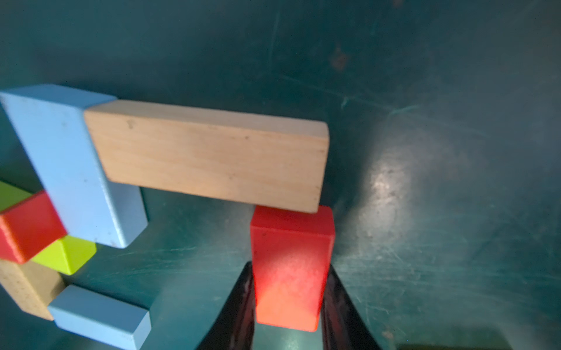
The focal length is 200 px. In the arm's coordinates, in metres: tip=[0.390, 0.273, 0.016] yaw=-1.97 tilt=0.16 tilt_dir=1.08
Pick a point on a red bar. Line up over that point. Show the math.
Red bar: at (291, 239)
Spot straight below the gripper: (289, 284)
Error right in the picture: about 0.001 m
Error up in the picture: about 0.038 m
Picture right, in the arm's axes = (cos(yaw), sin(yaw)) = (cos(-1.97), sin(-1.97)) = (-0.389, -0.921)
Picture up, in the arm's axes = (-sin(yaw), cos(yaw)) = (0.921, -0.389)
Move = error right * picture right + error up * picture up = 0.001 * (-0.389, -0.921) + 0.038 * (0.921, -0.389) = (0.035, -0.016) m
New position = tip + move = (0.390, 0.273) + (0.035, -0.016) = (0.425, 0.257) m
Distance to move = sqrt(0.035^2 + (-0.016)^2) = 0.038 m
Already lined up (within 0.02 m)? 0.038 >= 0.02, so no
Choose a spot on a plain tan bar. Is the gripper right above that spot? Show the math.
Plain tan bar: at (209, 155)
Spot straight below the gripper: (289, 284)
Error right in the picture: about -0.024 m
Error up in the picture: about 0.065 m
Picture right, in the arm's axes = (cos(yaw), sin(yaw)) = (cos(-1.97), sin(-1.97)) = (-0.389, -0.921)
Picture up, in the arm's axes = (-sin(yaw), cos(yaw)) = (0.921, -0.389)
Move = error right * picture right + error up * picture up = -0.024 * (-0.389, -0.921) + 0.065 * (0.921, -0.389) = (0.069, -0.003) m
New position = tip + move = (0.390, 0.273) + (0.069, -0.003) = (0.459, 0.270) m
Distance to move = sqrt(0.069^2 + (-0.003)^2) = 0.069 m
Lined up (within 0.02 m)? 0.069 >= 0.02, so no
